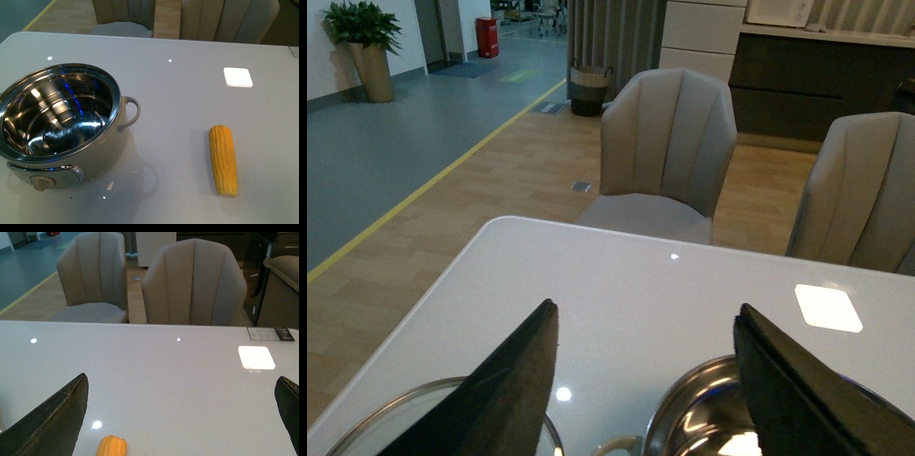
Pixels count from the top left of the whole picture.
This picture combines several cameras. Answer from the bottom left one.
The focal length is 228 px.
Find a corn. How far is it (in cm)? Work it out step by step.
Pixel: (110, 452)
Endpoints: (97, 450), (127, 450)
Size in the image = 127 - 97 = 30 px
Real size: about 5.0 cm
Depth = focal length * real size / size in the image = 228 * 5.0 / 30 = 38.0 cm
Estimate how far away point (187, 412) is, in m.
0.51
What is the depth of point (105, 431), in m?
0.46
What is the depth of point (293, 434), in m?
0.09
